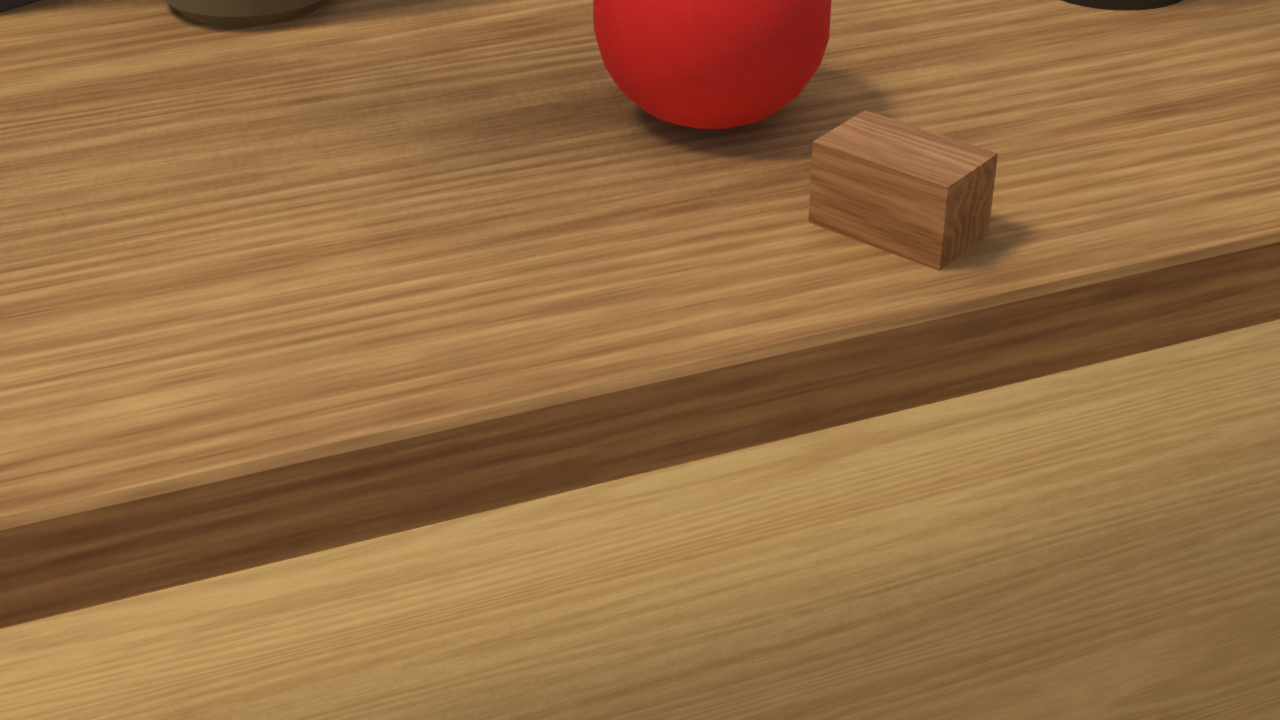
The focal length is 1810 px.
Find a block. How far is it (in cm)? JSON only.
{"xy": [902, 189], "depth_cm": 47.5}
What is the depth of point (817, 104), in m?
0.565
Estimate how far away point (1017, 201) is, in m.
0.511
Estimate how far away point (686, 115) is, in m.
0.529
